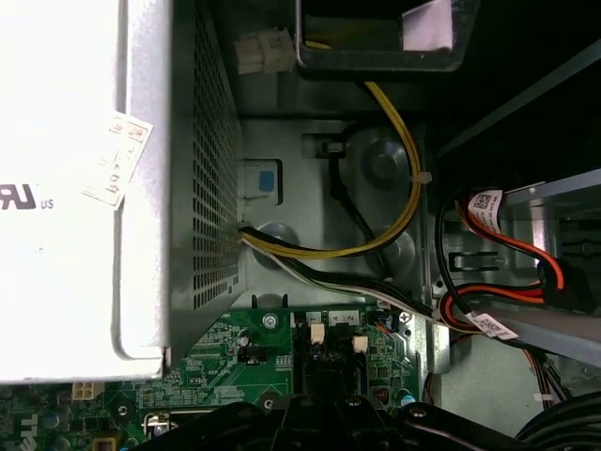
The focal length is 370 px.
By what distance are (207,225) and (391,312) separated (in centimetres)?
13.6

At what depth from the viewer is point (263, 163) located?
8.52 inches

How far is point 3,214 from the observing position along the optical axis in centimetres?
5.8

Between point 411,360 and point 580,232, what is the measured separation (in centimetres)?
12.7

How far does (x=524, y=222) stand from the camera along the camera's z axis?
21.9 centimetres

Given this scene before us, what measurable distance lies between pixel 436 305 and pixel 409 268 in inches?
1.00

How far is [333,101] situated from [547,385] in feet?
0.554

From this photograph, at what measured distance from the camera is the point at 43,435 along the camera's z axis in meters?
0.188

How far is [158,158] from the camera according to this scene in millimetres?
61

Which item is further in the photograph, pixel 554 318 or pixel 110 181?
pixel 554 318

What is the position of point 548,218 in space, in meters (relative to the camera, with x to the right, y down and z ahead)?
(0.143, -0.006, 0.212)

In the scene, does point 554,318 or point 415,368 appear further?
point 415,368

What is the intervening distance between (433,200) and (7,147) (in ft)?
0.658

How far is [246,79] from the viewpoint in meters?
0.158

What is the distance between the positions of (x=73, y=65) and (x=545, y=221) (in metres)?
0.242

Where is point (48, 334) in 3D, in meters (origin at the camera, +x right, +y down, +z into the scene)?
(-0.039, 0.016, 0.057)

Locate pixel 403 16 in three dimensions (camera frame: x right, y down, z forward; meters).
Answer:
(0.020, -0.042, 0.072)

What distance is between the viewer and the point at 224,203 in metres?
0.133

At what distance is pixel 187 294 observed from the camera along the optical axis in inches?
2.87

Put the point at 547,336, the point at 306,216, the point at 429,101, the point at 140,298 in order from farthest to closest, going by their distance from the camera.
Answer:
1. the point at 306,216
2. the point at 429,101
3. the point at 547,336
4. the point at 140,298

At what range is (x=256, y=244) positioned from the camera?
0.187m

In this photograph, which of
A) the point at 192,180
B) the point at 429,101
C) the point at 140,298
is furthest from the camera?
the point at 429,101

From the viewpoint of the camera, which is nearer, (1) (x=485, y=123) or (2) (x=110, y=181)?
(2) (x=110, y=181)
